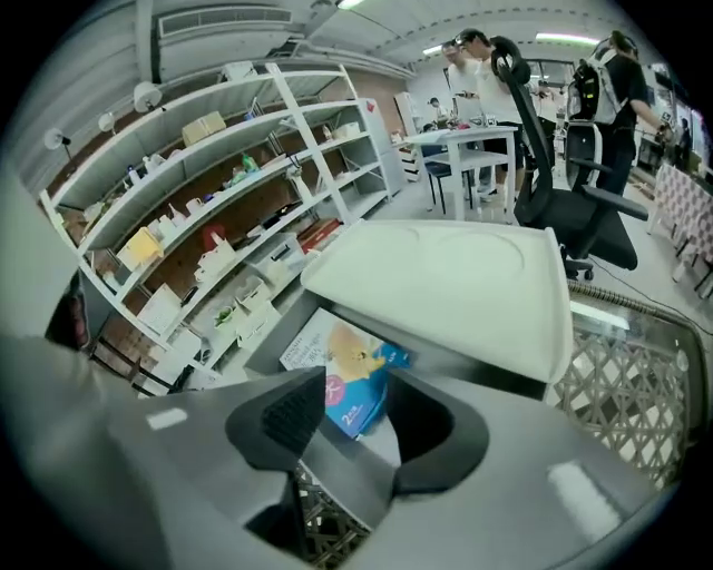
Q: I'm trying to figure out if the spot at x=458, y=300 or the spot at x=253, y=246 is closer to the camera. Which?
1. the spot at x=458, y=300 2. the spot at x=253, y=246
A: 1.
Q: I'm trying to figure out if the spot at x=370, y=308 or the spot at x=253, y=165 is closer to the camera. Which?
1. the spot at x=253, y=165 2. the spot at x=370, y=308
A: 2.
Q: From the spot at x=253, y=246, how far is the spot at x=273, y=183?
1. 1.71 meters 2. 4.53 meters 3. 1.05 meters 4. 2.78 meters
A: 3.
